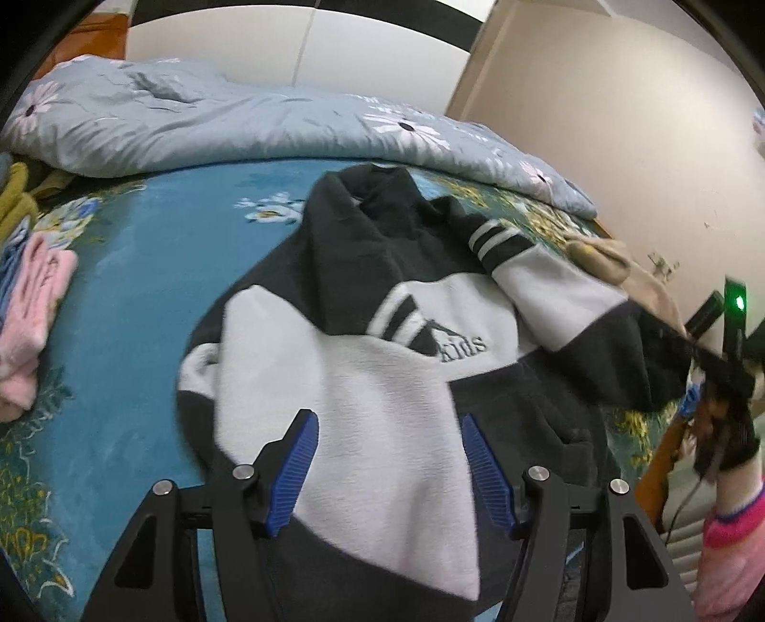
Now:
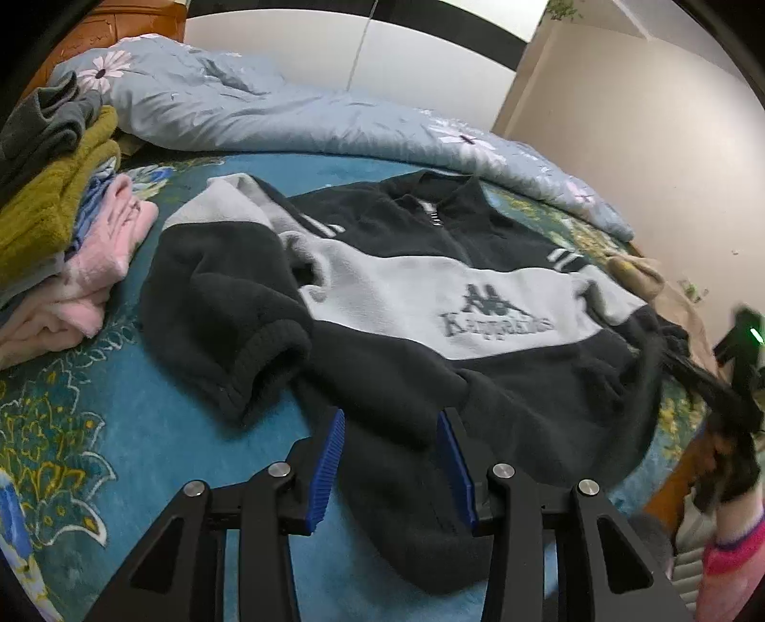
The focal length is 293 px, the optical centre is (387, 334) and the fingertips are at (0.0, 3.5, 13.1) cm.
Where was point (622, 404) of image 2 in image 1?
[564, 432]
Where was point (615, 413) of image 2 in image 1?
[561, 440]
